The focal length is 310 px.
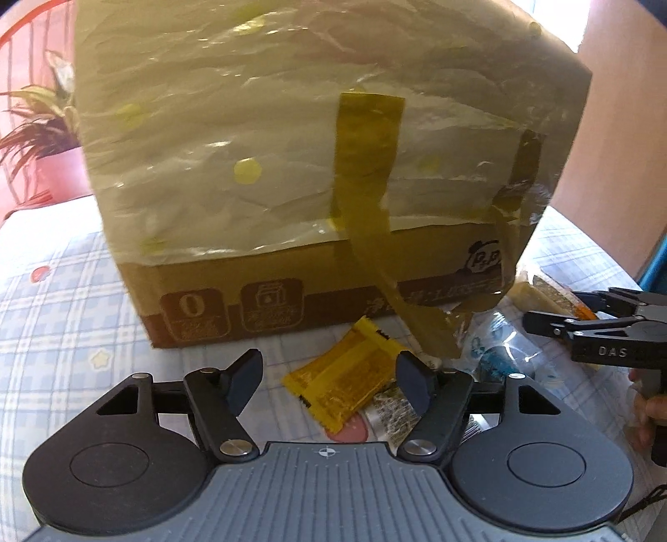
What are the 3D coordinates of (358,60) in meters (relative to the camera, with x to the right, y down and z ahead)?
(0.012, -0.084, 0.098)

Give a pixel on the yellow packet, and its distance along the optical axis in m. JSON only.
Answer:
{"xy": [348, 386], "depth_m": 0.182}

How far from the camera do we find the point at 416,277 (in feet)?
0.67

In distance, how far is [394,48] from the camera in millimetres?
96

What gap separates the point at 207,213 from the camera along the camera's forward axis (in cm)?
12.5

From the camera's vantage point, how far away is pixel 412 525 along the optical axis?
0.125 feet

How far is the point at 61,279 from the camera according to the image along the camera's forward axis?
0.697ft

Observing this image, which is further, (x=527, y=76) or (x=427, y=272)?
(x=427, y=272)

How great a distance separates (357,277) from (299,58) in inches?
5.03

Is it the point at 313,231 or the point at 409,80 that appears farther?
the point at 313,231

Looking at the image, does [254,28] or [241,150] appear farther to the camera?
[241,150]

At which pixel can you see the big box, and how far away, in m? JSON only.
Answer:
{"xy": [292, 167], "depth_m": 0.123}

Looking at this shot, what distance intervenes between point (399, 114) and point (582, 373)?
0.28 metres

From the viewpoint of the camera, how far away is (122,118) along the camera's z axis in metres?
0.09

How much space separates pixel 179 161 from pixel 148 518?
0.378 feet

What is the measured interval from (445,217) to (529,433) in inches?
5.53

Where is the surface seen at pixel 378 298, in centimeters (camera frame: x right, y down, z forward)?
(3.5, 1.3, 21.2)

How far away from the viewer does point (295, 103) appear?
104 millimetres

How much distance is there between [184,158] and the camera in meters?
0.10
